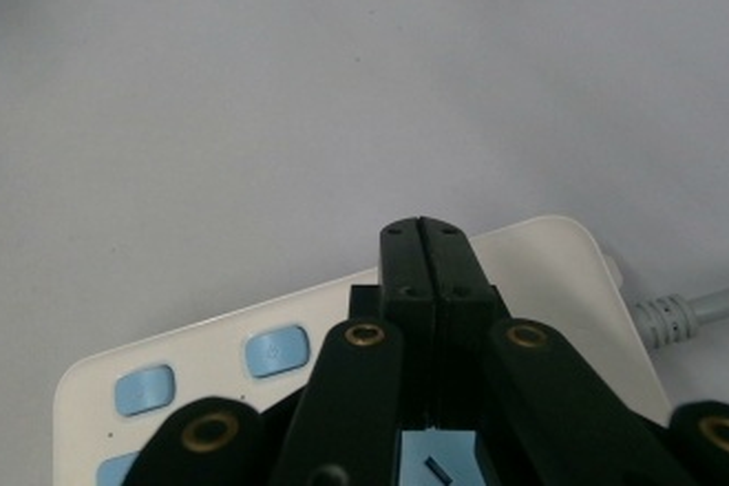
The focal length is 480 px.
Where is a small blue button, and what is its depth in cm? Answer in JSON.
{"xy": [277, 347], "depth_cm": 13.6}
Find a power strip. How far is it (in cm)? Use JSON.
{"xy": [239, 356], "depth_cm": 13.7}
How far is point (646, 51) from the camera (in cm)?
16.9
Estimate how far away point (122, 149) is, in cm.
21.1
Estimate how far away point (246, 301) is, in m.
0.17
